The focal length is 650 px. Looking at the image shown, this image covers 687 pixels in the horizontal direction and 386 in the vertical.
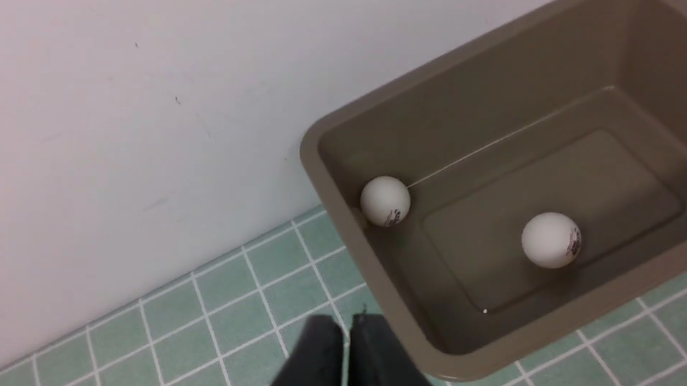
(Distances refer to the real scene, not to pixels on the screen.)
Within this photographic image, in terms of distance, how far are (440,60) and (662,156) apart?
0.191m

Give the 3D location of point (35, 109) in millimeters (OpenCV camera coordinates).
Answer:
(-182, -50, 384)

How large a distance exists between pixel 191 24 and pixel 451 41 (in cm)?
20.8

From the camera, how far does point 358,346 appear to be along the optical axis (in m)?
0.101

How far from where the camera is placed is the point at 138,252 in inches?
20.03

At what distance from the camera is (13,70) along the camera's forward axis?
0.360 m

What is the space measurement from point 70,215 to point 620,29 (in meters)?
0.442

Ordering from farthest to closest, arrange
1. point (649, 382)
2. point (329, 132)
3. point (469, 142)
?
point (469, 142)
point (329, 132)
point (649, 382)

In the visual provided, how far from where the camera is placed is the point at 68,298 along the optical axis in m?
0.512

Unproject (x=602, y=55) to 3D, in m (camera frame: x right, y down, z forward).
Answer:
(0.212, -0.112, 0.541)

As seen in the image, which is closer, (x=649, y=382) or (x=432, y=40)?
(x=649, y=382)

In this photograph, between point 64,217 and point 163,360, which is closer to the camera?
point 64,217

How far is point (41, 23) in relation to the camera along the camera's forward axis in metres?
0.349

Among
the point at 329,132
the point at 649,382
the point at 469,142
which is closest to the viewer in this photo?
the point at 649,382

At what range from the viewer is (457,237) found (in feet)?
1.687

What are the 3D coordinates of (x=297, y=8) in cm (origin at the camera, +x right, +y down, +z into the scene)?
(-2.9, -11.7, 41.5)

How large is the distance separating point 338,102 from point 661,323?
0.273 m

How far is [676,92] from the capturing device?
1.651 feet

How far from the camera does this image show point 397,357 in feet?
0.318

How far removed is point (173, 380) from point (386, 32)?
30.5cm

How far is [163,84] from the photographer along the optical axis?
0.412m

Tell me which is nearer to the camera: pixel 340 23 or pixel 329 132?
pixel 340 23

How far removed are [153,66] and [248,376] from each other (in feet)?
0.770
